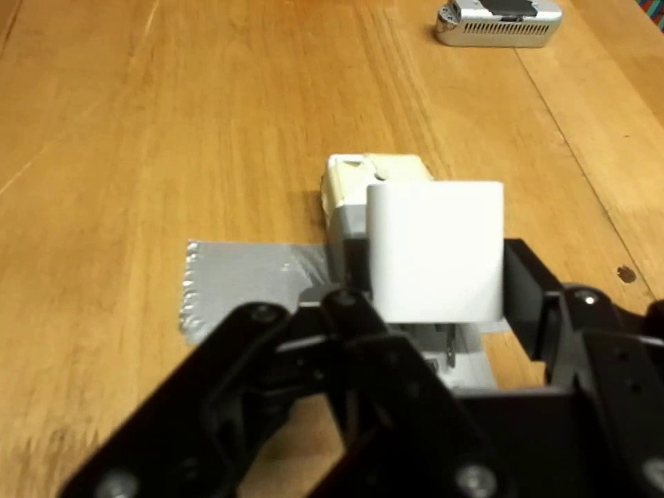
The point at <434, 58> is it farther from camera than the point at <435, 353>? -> yes
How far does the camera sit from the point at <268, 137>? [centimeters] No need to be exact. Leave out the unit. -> 26
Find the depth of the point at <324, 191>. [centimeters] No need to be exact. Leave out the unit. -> 22
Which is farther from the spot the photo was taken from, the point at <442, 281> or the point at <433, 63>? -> point at <433, 63>
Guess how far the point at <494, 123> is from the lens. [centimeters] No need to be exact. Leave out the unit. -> 29
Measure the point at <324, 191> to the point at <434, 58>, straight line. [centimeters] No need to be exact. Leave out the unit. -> 16
